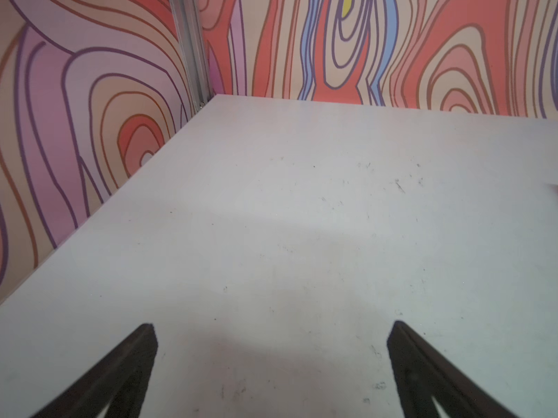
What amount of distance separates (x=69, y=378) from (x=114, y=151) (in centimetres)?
25.7

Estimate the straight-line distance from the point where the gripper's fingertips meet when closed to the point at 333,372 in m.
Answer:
0.08

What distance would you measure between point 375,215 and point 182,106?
395 millimetres

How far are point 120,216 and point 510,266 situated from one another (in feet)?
1.15

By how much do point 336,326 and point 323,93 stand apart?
0.41 metres

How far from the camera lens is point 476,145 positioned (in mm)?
323

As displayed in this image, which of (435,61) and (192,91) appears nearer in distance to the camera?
(435,61)

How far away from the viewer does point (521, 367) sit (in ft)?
0.49

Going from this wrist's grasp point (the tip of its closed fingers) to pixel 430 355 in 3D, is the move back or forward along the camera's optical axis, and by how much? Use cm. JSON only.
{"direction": "back", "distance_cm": 1.8}

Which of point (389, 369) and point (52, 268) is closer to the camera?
point (389, 369)

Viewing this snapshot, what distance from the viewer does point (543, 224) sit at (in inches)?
8.95

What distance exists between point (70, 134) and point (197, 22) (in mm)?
305

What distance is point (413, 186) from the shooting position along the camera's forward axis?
26.5cm

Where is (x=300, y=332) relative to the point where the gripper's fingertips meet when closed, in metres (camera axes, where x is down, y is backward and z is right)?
(0.028, -0.065, 0.019)

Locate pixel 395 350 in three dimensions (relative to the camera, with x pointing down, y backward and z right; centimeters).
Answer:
(5.1, -9.3, 4.4)

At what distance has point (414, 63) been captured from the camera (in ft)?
1.31

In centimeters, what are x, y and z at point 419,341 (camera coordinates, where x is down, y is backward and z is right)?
(4.2, -8.3, 4.8)

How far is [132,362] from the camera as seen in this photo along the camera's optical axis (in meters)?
0.08

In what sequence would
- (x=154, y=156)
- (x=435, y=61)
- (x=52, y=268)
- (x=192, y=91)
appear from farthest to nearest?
(x=192, y=91) → (x=435, y=61) → (x=154, y=156) → (x=52, y=268)

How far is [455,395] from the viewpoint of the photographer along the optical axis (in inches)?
2.55

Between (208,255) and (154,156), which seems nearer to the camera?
(208,255)

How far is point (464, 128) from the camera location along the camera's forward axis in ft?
1.16

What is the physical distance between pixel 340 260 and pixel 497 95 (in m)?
0.43

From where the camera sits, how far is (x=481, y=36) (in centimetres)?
36.3

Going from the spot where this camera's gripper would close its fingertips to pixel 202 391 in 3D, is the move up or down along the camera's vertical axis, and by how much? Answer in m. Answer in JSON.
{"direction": "down", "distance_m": 0.050}

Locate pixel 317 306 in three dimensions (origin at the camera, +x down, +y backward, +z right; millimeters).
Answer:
(66, -172, 28)

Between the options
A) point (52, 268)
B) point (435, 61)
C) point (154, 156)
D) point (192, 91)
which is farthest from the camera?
point (192, 91)
